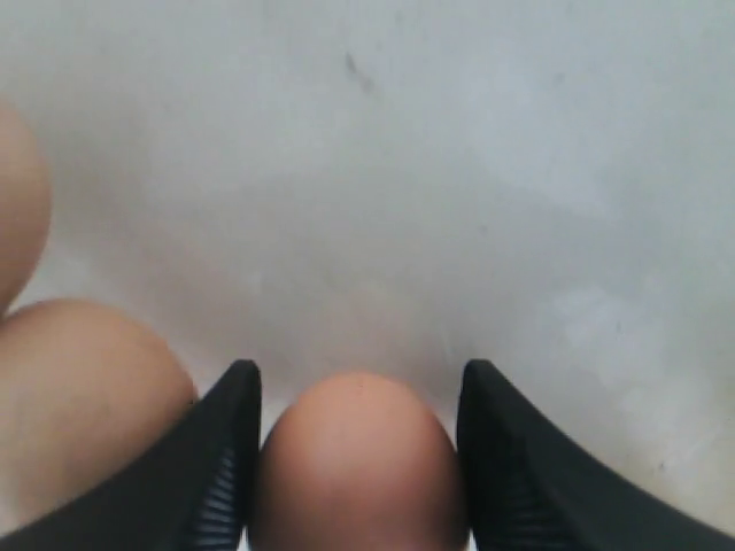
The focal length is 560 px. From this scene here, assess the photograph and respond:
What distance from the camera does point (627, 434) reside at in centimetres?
12.7

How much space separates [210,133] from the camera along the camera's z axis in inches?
4.44

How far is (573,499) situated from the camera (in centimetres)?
6.9

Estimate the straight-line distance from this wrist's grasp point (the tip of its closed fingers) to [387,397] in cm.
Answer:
2.1

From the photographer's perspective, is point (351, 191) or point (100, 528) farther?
point (351, 191)

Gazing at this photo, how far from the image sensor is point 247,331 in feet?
0.42

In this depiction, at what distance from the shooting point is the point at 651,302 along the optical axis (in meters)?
0.12

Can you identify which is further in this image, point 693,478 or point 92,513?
point 693,478

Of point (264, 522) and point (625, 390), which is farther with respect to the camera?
point (625, 390)

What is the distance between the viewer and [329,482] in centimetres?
7.4

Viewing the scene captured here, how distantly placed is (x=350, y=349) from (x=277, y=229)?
0.03 m

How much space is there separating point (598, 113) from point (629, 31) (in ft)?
0.05

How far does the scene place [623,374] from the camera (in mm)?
122

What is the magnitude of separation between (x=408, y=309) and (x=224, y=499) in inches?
2.16

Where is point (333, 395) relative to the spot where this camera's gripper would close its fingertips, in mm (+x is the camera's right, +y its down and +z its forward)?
(-5, -6, -20)

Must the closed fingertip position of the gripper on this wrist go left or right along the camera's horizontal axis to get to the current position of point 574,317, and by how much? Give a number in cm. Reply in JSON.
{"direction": "right", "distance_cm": 4.4}

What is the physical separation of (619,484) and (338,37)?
8.5 cm

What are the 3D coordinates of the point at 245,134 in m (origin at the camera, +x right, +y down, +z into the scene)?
(-0.024, -0.023, 0.112)

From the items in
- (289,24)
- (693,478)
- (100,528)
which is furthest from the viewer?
(693,478)

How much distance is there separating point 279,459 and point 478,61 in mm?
76

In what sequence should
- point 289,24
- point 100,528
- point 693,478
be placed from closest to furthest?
point 100,528
point 289,24
point 693,478

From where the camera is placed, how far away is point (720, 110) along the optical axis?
0.10 m

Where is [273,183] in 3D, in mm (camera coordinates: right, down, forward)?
(-19, -14, 115)

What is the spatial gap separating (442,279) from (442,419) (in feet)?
0.11

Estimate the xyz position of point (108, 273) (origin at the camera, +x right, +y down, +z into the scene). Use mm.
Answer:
(-57, 5, 126)

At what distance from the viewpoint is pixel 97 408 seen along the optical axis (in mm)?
89
